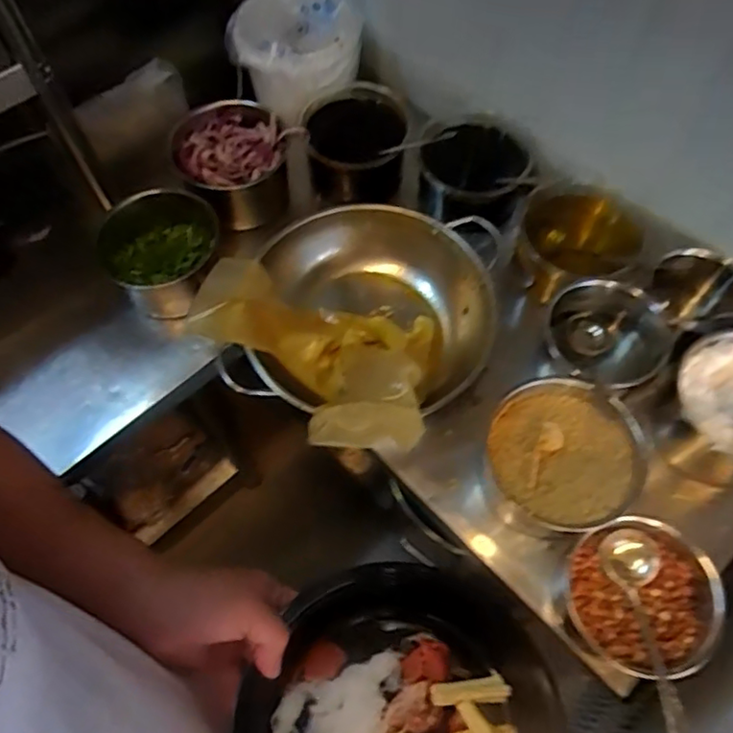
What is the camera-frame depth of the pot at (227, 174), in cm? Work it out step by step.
Edges: (172, 134), (301, 134)
True size parallel to the image plane ≈ 20.4 cm
Apparent size = 301 - 172 = 129 px
Focal length ≈ 610 px
Depth = focal length · true size / apparent size = 610 · 20.4 / 129 = 96.5 cm
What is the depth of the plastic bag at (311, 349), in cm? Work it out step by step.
Edges: (186, 322), (418, 398)
True size parallel to the image plane ≈ 31.9 cm
Apparent size = √((418 - 186)² + (398 - 322)²) = 244 px
Depth = focal length · true size / apparent size = 610 · 31.9 / 244 = 79.8 cm
